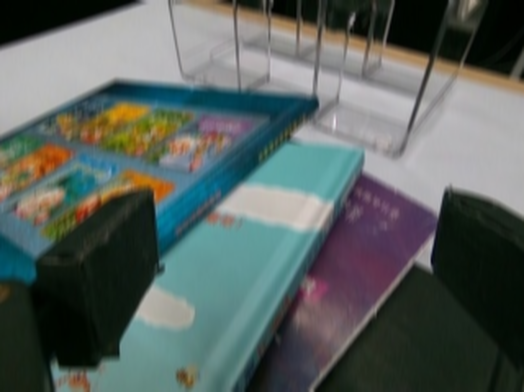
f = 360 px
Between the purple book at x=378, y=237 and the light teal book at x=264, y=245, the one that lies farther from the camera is the purple book.
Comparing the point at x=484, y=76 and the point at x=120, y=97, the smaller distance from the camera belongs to the point at x=120, y=97.
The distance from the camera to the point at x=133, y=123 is 0.24 m.
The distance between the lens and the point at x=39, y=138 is 0.24 m.
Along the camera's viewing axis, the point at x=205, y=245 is 0.14 m out.
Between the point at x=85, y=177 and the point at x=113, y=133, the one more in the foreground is the point at x=85, y=177.
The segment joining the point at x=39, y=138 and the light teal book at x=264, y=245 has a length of 0.20 m.
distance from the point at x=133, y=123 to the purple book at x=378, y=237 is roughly 0.17 m
